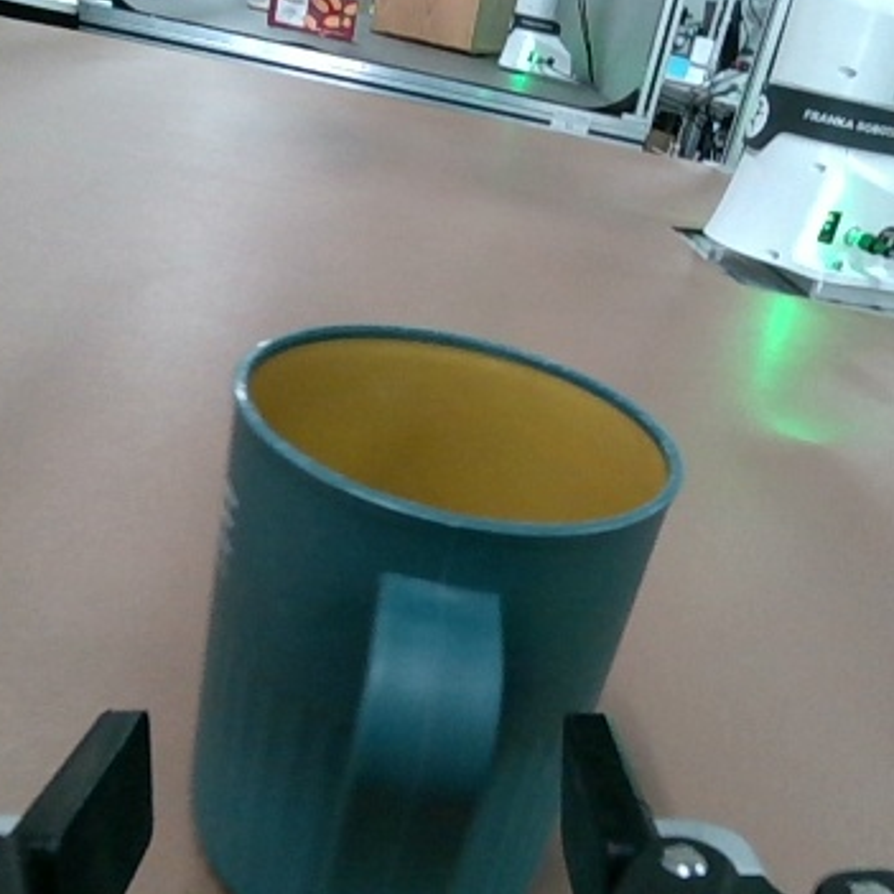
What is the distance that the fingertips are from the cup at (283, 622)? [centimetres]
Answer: 2.9 cm
